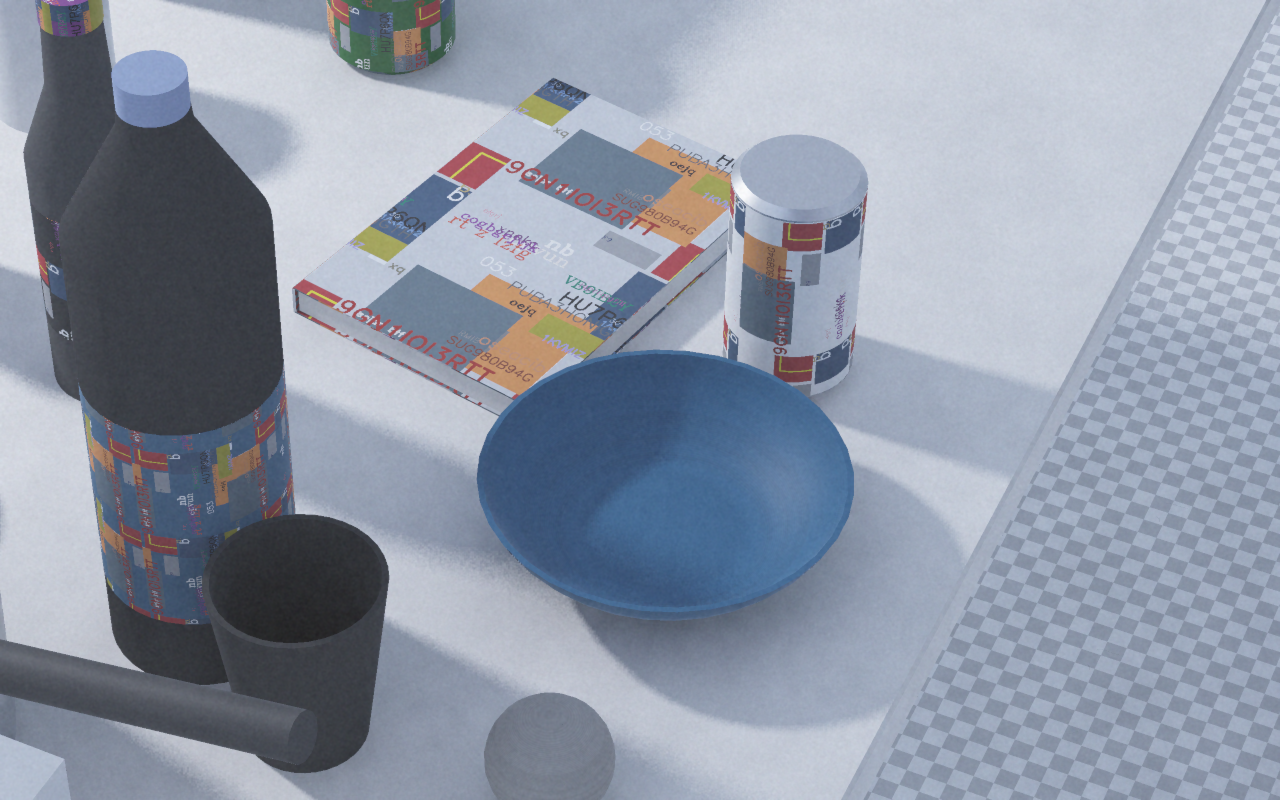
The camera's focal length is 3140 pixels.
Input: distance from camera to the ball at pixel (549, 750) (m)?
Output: 1.33
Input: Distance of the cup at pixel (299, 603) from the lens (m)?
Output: 1.40
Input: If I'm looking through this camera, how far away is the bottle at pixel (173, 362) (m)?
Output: 1.29
